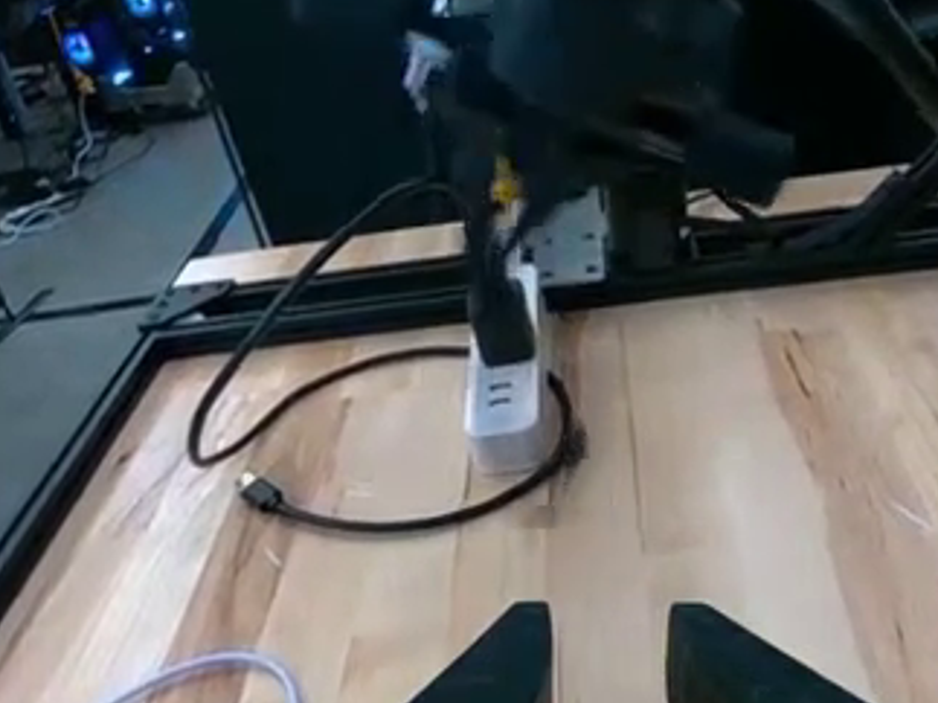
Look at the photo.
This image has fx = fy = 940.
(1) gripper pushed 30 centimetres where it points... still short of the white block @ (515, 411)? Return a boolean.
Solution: true
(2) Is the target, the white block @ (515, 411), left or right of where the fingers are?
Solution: left
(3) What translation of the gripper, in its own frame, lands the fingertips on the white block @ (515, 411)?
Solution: left 1.7 centimetres / down 8.2 centimetres / forward 39.0 centimetres
